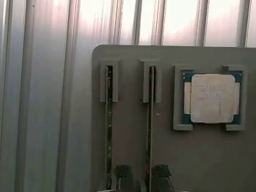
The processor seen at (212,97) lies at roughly 25.1cm from the camera.
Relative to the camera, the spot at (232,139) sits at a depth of 26.8cm.
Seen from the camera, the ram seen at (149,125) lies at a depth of 24.3cm.
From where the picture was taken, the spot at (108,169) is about 25.7cm away.
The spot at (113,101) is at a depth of 23.9cm.
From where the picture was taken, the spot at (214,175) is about 27.1cm away.
